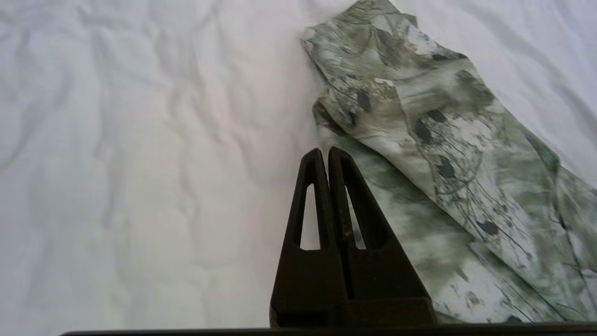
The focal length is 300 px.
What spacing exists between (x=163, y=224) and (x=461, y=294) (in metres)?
0.261

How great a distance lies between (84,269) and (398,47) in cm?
37.1

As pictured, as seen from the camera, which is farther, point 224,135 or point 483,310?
point 224,135

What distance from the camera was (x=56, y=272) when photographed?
0.813 ft

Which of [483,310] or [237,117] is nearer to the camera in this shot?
[483,310]

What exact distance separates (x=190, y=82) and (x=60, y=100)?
0.399 feet

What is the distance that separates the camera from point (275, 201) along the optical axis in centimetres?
29.5

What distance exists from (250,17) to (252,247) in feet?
0.846

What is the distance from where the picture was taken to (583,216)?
32.7cm

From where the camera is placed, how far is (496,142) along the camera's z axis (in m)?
0.296

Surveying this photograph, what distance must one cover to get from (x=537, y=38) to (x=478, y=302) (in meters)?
0.368

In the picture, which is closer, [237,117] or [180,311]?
[180,311]

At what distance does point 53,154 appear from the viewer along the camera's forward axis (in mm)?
272

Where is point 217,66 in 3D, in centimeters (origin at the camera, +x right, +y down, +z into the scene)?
(-8.7, -11.4, 32.4)

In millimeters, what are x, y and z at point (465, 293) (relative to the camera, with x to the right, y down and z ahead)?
(136, 99, 243)

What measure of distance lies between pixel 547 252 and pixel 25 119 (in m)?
0.512

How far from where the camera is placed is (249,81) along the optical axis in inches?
12.81

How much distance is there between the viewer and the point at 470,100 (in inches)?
11.89

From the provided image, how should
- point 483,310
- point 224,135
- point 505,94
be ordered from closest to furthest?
point 483,310 < point 224,135 < point 505,94

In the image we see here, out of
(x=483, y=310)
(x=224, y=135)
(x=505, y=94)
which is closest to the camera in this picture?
(x=483, y=310)

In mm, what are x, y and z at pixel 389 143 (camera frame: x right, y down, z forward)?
(81, -26, 265)

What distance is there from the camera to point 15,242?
0.249 metres

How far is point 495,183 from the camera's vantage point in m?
0.289
